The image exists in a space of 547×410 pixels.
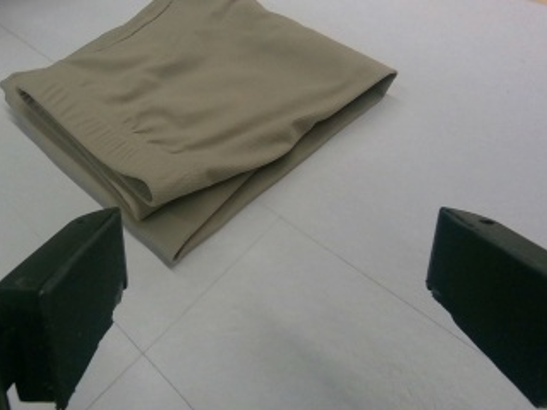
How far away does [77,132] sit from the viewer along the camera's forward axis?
0.621 ft

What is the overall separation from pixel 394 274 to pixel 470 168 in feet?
0.280

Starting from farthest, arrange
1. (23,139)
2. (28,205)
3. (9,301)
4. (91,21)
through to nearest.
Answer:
(91,21), (23,139), (28,205), (9,301)

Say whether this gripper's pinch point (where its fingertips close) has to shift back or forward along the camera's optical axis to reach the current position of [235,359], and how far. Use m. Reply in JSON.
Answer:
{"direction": "forward", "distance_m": 0.043}

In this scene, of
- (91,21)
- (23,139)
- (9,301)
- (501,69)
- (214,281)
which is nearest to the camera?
(9,301)

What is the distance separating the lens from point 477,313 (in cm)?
8.5

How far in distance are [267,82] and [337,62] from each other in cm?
4.5

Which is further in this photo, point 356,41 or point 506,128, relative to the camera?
point 356,41

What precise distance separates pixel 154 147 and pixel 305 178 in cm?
8.4

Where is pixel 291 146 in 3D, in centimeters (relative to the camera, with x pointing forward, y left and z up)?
(20.6, -0.9, 3.2)

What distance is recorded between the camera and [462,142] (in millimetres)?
229

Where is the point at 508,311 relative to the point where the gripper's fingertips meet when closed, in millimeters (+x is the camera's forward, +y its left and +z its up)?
(-36, -47, -15)

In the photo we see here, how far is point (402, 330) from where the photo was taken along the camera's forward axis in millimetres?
164

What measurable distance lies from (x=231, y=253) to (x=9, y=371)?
127 mm

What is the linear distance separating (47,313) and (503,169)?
0.759ft

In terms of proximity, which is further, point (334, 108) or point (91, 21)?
point (91, 21)

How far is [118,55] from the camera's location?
0.242 m

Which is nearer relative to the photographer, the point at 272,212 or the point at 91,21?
the point at 272,212

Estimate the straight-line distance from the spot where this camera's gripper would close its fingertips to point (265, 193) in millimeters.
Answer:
94

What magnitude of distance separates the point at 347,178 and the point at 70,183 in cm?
16.0

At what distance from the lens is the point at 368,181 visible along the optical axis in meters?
0.211

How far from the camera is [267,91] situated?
23.1 cm

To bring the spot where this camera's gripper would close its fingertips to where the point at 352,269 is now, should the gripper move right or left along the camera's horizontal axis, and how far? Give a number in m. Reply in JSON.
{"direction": "right", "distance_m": 0.038}

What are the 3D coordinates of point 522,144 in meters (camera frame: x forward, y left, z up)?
(0.229, -0.145, 0.035)

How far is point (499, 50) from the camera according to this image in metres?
0.285

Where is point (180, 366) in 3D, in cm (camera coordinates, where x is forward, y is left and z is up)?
(15.3, 3.9, -6.8)

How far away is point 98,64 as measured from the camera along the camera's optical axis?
0.231 m
